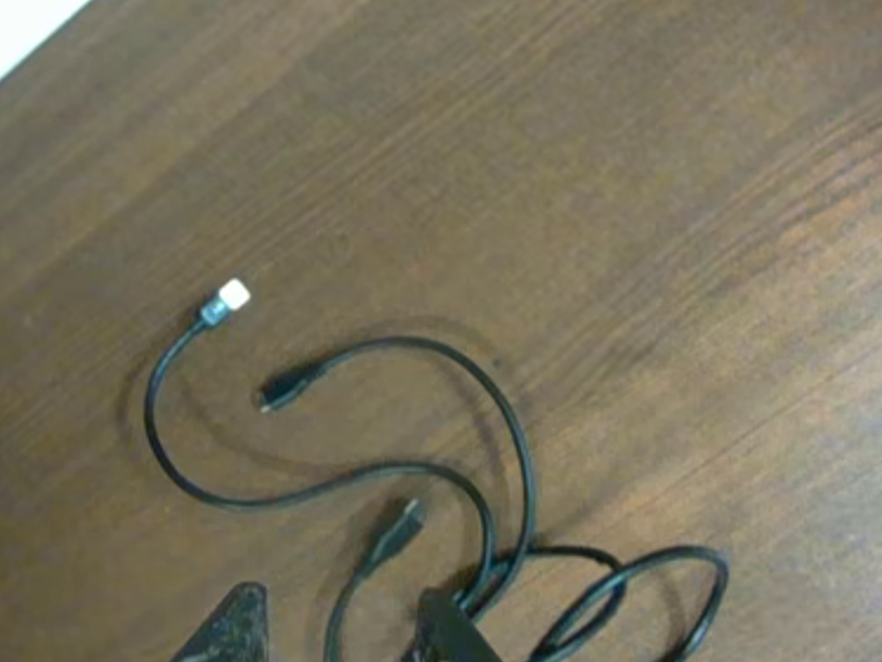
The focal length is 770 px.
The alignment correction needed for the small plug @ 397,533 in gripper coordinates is 2.3 centimeters right and 19.9 centimeters down.
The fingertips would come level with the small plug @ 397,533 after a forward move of 26.1 centimeters.
